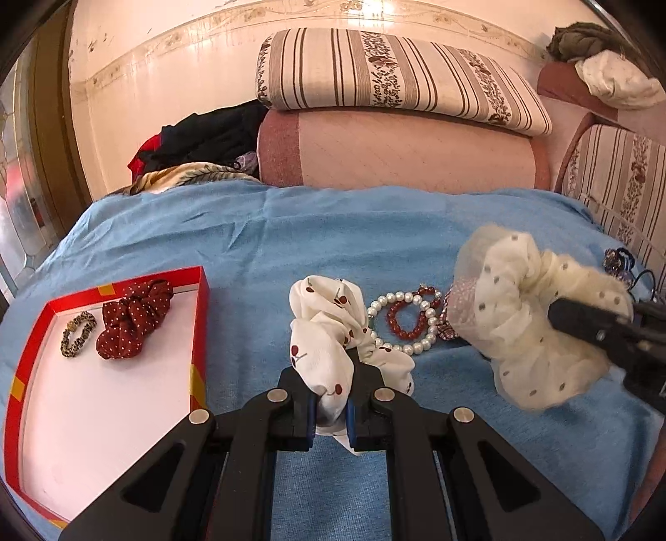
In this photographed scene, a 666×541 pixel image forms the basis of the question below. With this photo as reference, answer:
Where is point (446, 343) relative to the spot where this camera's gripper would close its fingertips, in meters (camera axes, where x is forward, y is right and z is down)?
(0.072, 0.100, 0.022)

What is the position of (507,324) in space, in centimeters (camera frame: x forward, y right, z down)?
(11.2, 9.4, 2.5)

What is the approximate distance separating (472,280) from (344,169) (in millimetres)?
443

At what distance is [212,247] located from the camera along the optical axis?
0.32 meters

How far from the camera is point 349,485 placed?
0.12 metres

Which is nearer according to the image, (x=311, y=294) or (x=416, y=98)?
(x=311, y=294)

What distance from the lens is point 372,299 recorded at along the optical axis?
0.24m

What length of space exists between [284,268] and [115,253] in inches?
12.17

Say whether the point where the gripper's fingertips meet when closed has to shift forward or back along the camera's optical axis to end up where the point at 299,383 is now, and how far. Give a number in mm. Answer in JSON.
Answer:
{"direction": "back", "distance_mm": 49}

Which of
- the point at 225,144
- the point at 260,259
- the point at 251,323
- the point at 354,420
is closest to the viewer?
the point at 354,420

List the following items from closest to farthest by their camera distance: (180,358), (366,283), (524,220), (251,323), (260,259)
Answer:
1. (180,358)
2. (251,323)
3. (366,283)
4. (260,259)
5. (524,220)

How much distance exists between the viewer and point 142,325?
0.569 ft

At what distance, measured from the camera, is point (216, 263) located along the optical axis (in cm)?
29.2

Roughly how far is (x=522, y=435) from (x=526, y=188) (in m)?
0.65

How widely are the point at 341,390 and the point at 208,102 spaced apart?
914 mm

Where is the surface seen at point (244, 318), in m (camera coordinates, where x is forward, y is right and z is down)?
(0.223, -0.079, 0.037)

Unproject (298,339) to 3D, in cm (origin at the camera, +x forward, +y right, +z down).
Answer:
(8.6, -1.1, 2.1)

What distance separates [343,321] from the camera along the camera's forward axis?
10.5 cm

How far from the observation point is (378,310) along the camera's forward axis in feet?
0.75

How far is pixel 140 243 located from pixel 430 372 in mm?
424

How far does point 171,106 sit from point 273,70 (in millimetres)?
514

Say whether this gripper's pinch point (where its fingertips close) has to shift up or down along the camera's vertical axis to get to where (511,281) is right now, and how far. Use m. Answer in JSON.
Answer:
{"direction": "up", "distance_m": 0.033}

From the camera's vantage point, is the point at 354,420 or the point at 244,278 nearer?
the point at 354,420

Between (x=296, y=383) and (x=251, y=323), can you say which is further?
(x=251, y=323)

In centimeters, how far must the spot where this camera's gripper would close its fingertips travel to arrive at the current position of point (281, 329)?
9.4

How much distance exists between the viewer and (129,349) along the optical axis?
0.505 feet

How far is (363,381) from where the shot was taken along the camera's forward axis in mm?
84
